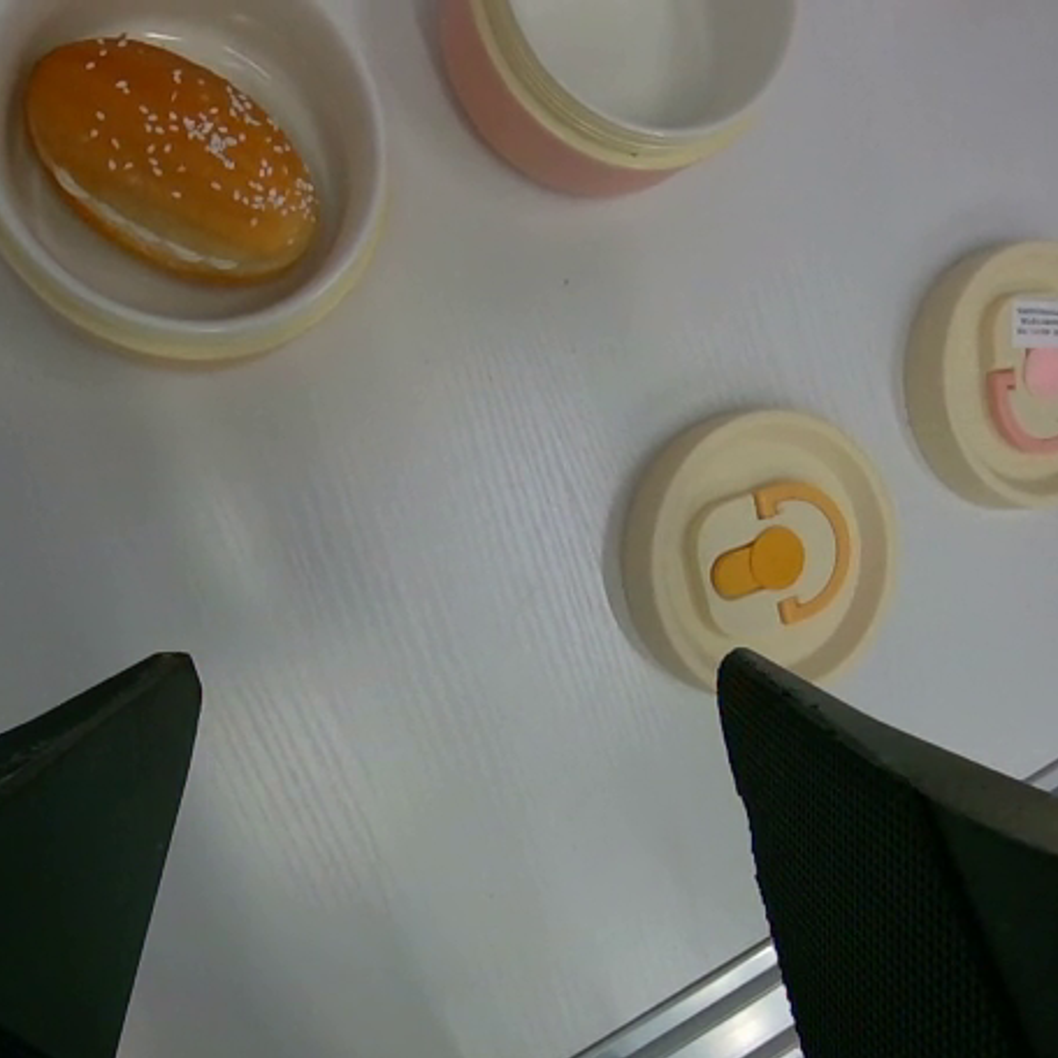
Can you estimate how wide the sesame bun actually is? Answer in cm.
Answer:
5.2
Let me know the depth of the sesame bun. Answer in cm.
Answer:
23.3
